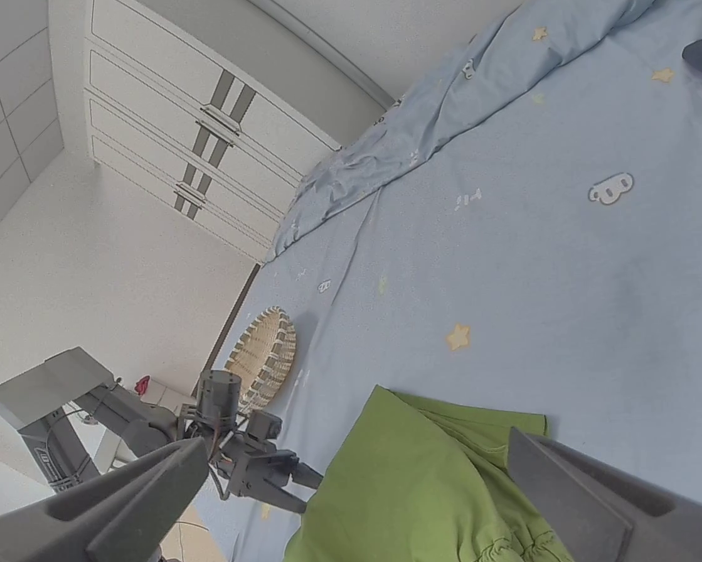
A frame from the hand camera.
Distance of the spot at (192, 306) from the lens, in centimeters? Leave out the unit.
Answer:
328.7
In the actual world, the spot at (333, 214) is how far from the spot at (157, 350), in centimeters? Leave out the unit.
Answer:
300.0
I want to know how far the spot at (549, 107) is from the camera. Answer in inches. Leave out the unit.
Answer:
16.9
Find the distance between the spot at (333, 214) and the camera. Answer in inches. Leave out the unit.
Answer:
40.1
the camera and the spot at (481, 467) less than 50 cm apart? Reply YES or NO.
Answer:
YES
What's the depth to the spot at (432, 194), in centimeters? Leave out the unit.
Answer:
58.9
